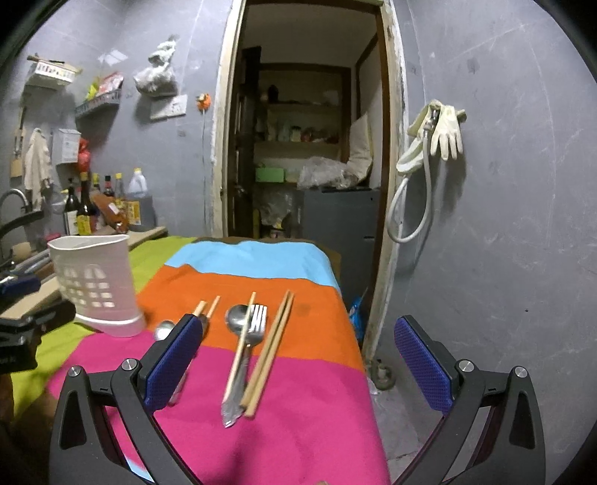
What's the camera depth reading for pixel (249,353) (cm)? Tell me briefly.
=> 23.7 cm, roughly.
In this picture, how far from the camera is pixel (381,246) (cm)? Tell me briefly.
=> 97.9 cm or so.
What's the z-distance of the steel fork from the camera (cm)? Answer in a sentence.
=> It's 28.5 cm away.
